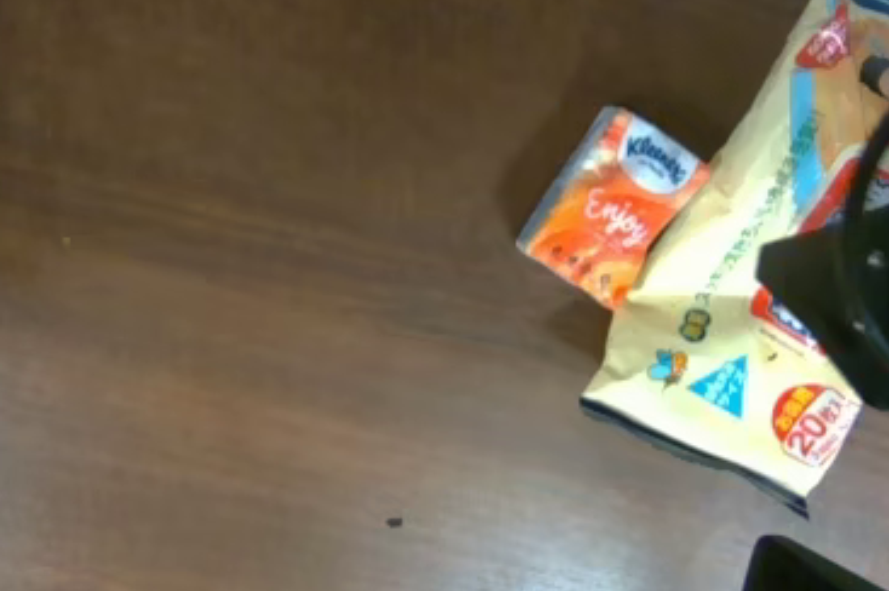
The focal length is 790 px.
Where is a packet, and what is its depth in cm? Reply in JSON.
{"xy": [633, 175], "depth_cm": 33.7}
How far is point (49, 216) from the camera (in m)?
0.35
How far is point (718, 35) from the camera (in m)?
0.35
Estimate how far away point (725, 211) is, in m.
0.34
